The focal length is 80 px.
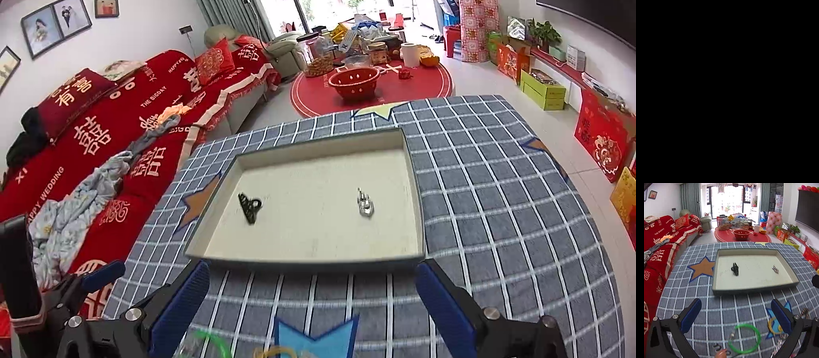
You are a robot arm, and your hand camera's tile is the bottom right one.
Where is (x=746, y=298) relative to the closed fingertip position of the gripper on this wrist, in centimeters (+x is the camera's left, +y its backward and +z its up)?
(-3.4, -9.5, -3.6)

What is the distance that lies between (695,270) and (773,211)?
3.241 m

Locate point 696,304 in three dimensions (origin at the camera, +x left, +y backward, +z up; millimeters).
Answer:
(43, -87, -40)

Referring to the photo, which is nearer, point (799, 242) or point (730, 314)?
point (730, 314)

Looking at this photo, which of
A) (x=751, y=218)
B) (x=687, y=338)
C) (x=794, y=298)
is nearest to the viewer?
(x=687, y=338)

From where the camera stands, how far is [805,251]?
3.764 feet

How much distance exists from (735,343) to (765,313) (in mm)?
109

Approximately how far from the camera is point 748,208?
3.587 meters

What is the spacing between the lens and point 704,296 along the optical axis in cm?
23.0

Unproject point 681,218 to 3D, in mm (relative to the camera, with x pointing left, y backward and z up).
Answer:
(1246, -1491, 1300)

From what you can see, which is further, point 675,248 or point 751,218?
point 751,218

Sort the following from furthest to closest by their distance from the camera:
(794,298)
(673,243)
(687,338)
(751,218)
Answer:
(751,218), (673,243), (794,298), (687,338)

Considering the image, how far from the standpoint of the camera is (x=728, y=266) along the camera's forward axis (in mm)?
320

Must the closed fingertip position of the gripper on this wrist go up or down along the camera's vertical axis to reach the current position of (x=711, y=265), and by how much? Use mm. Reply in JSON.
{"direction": "up", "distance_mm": 63}

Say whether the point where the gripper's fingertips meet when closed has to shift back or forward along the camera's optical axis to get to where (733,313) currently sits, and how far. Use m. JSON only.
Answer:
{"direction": "forward", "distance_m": 0.064}

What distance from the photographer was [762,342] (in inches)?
5.08

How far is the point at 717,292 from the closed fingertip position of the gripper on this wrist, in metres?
0.099

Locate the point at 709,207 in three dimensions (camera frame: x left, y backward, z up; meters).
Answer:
(1.185, -3.405, 3.340)

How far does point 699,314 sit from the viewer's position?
190mm

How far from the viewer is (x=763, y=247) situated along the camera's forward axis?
0.442m

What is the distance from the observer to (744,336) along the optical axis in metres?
0.146

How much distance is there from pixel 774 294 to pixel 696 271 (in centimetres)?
29.5

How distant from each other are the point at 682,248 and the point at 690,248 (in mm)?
882

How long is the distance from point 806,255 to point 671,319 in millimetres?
1925

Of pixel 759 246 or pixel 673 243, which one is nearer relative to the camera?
pixel 759 246

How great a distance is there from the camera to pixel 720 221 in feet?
3.939

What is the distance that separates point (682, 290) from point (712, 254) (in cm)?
22.2
